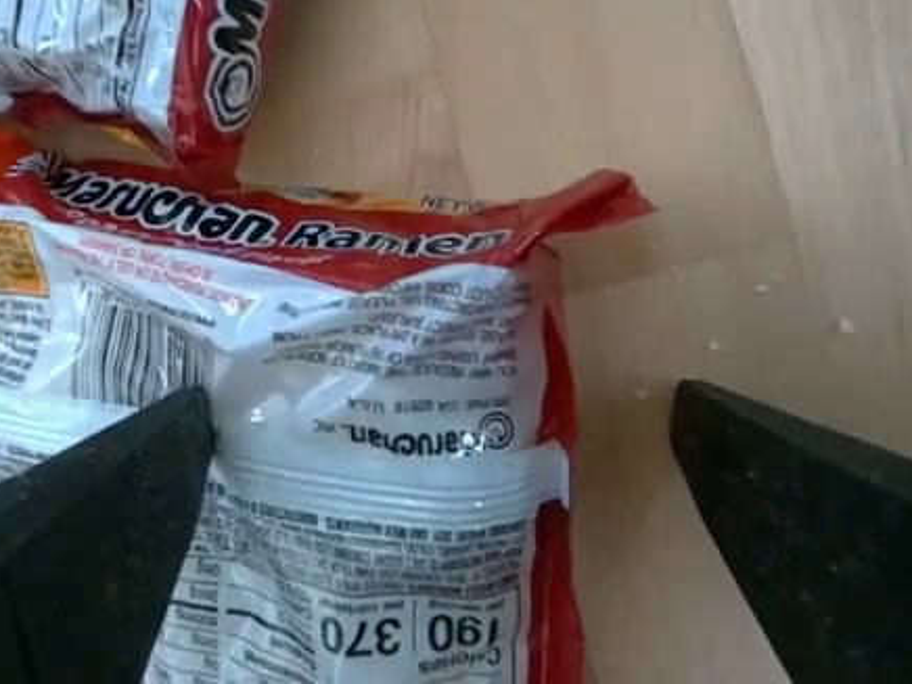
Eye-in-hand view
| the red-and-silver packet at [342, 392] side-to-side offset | 17 millimeters left |
